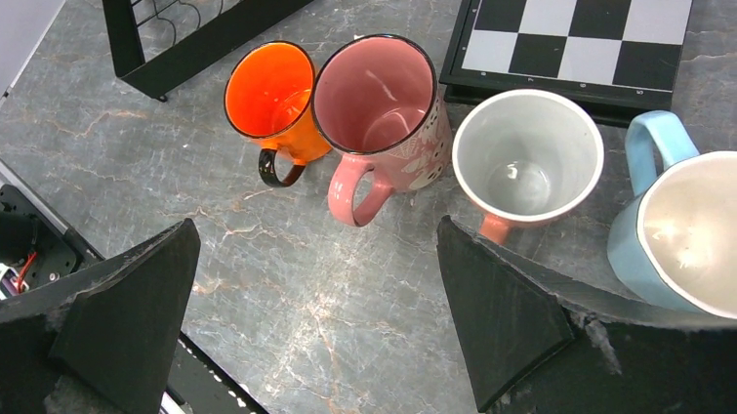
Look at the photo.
Question: Is this statement false or true: the orange cup at (269, 86) is not to the right of the light blue cup at (672, 242)?
Answer: true

Question: To push the light blue cup at (672, 242) out of the shot without it ever being centred, should the camera turn left or right?
Answer: left

Question: With y growing downward, would a filter keeping objects whose y is greater than the y of the pink cup at (379, 111) keep the light blue cup at (672, 242)?
Answer: yes

Question: Which side of the orange cup at (269, 86) is its near side to the gripper, right or left, as the camera sees it?
Answer: right

